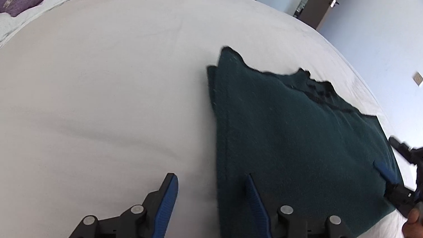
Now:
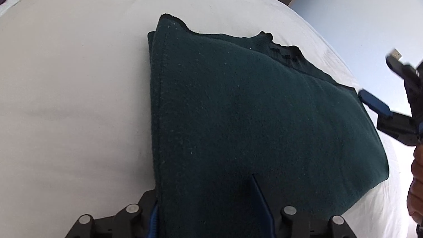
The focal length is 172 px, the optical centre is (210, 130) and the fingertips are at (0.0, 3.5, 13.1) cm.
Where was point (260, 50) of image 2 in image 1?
[300, 88]
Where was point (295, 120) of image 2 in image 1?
[328, 153]
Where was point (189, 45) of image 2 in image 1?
[246, 79]
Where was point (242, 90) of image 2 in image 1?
[287, 126]
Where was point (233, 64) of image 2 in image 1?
[280, 101]
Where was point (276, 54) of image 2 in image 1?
[312, 90]
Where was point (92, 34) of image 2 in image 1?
[148, 60]
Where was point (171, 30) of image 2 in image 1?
[232, 63]
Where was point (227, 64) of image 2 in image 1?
[275, 100]
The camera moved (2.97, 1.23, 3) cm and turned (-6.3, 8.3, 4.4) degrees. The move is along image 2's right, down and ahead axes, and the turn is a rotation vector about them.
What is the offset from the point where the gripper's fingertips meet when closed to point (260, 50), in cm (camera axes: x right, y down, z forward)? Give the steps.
In image 1: (300, 88)
Lens distortion: too large to triangulate
Estimated depth ~ 24.3 cm
Right of the camera ~ 8.0 cm
Down from the camera ~ -12.6 cm
From the fingertips = (right, down, depth) - fingertips = (8.0, -12.6, 24.3) - (0.0, 3.5, 13.1) = (8.0, -16.1, 11.2) cm
Between the fingers? no
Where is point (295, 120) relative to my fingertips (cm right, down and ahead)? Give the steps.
In image 1: (328, 153)
Lens distortion: too large to triangulate
Estimated depth ~ 16.3 cm
Right of the camera ~ 8.9 cm
Down from the camera ~ -1.0 cm
From the fingertips = (right, down, depth) - fingertips = (8.9, -1.0, 16.3) - (0.0, 3.5, 13.1) = (8.9, -4.5, 3.2) cm
Between the fingers? no
